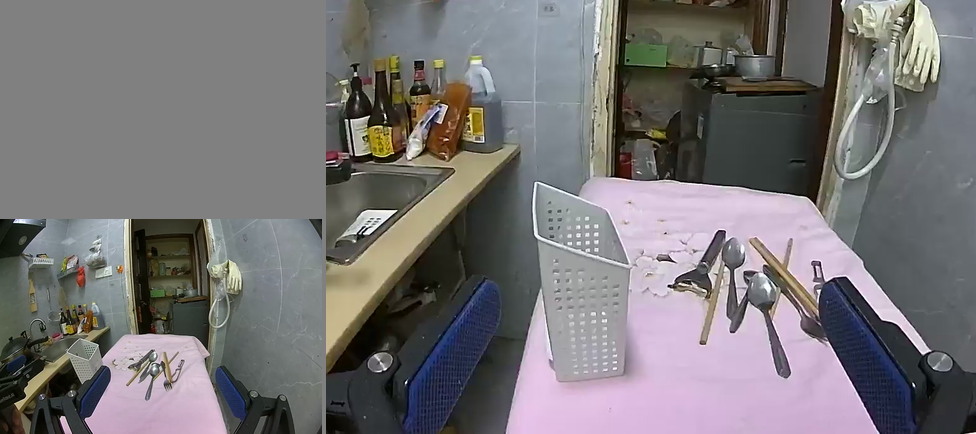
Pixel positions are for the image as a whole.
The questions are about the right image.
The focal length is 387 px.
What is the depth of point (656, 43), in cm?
214.3
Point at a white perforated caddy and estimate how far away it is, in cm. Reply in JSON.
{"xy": [582, 292], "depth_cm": 29.4}
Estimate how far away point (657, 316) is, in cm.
43.5
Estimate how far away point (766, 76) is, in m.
1.585
